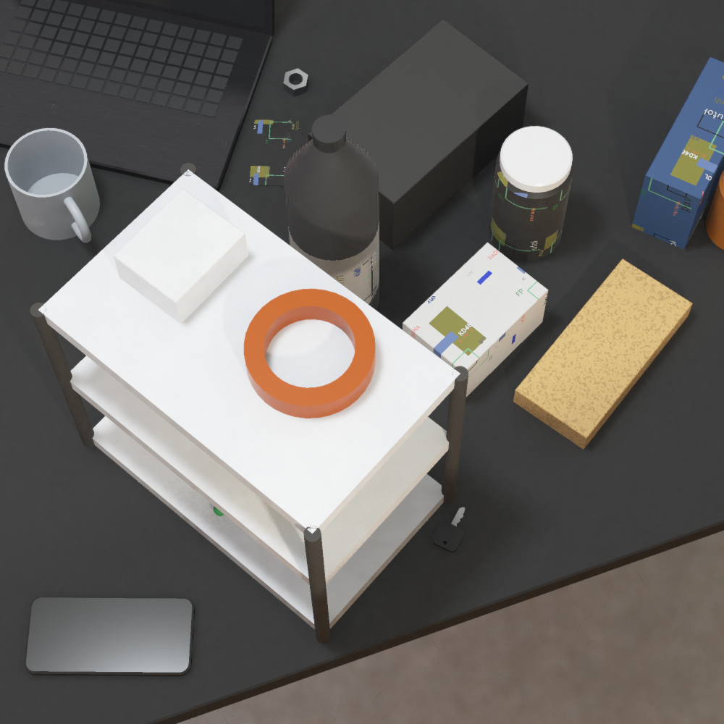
The point at (323, 69) is how far from the camera, in metres? -> Approx. 1.86 meters.
Measure the straight-line distance from the point at (323, 476) to the bottle at (336, 208). (Unit: metres) -> Approx. 0.28 meters.
How far is the bottle at (336, 208) from where the picture was taken, in metres? -> Approx. 1.49 meters.
Please report the distance between the lens and the point at (523, 301). (Unit: metres) -> Approx. 1.64 meters.
Looking at this photo, what's the depth of the nut at (295, 87), in metres? -> Approx. 1.83 meters.
I'd like the distance from the camera to the box at (181, 255). (Unit: metres) -> Approx. 1.38 meters.
